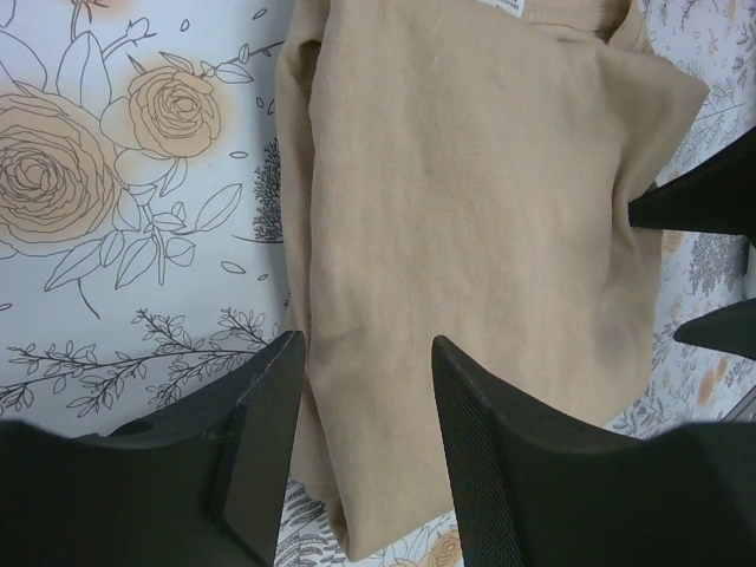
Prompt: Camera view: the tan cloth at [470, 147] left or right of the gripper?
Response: I'd say right.

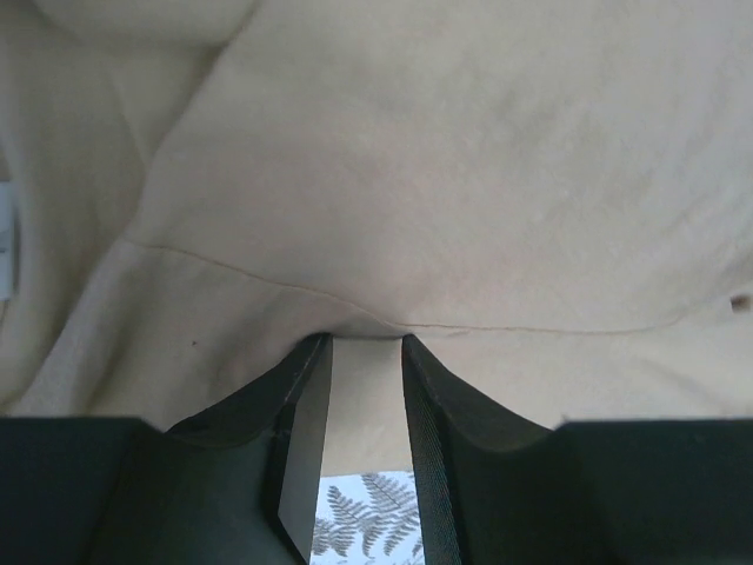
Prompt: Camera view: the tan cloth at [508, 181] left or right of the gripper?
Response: I'd say right.

